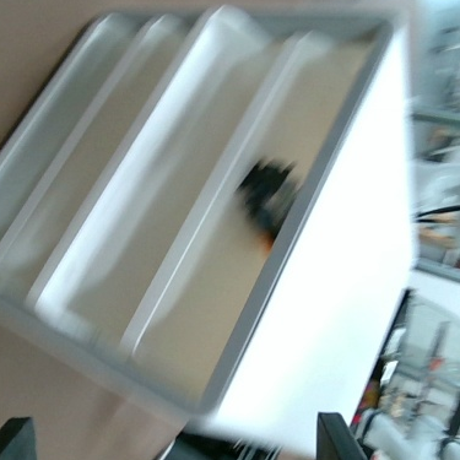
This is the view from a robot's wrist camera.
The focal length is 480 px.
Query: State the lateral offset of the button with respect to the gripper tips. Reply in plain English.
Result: The TCP must translate sideways to align with the button, by 2.0 inches right.
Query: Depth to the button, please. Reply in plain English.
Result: The button lies at roughly 12.9 inches from the camera.
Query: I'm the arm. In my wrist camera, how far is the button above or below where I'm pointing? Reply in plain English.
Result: The tool-frame vertical offset from the gripper line to the button comes out to 3.2 inches up.
